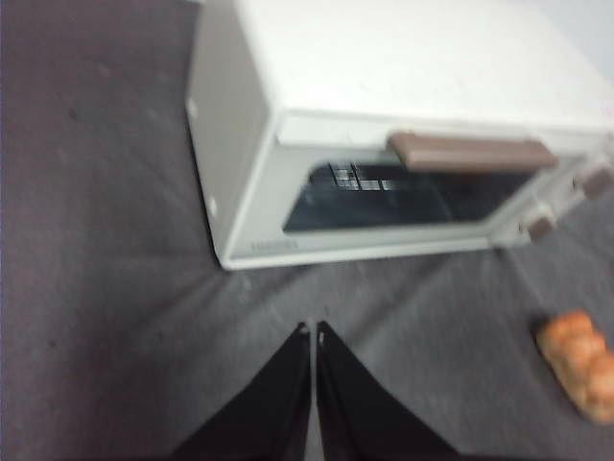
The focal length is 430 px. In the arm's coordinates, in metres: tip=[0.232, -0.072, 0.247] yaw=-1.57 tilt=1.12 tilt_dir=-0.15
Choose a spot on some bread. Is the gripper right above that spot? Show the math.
Bread: pixel (578, 363)
Where the gripper would land: below the image
Gap right in the image ~ 0.320 m
Gap up in the image ~ 0.117 m
Image right, in the arm's axes = (cos(yaw), sin(yaw)) = (cos(-1.57), sin(-1.57)) = (0.001, -1.000)
Image up, in the arm's axes = (-sin(yaw), cos(yaw)) = (1.000, 0.001)
Move = gap right * image right + gap up * image up = 0.320 * (0.001, -1.000) + 0.117 * (1.000, 0.001) = (0.117, -0.320) m
New position = tip + move = (0.232, -0.072) + (0.117, -0.320) = (0.349, -0.392) m
Length of the move = sqrt(0.117**2 + (-0.320)**2) = 0.341 m
Lined up (within 0.02 m)? 0.341 >= 0.02, so no
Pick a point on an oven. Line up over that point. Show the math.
Oven: pixel (404, 77)
Where the gripper would land: below the image
Gap right in the image ~ 0.065 m
Gap up in the image ~ 0.199 m
Image right, in the arm's axes = (cos(yaw), sin(yaw)) = (cos(-1.57), sin(-1.57)) = (0.001, -1.000)
Image up, in the arm's axes = (-sin(yaw), cos(yaw)) = (1.000, 0.001)
Move = gap right * image right + gap up * image up = 0.065 * (0.001, -1.000) + 0.199 * (1.000, 0.001) = (0.199, -0.065) m
New position = tip + move = (0.232, -0.072) + (0.199, -0.065) = (0.431, -0.137) m
Length of the move = sqrt(0.199**2 + (-0.065)**2) = 0.209 m
Lined up to begin with (within 0.02 m)? 0.209 >= 0.02, so no
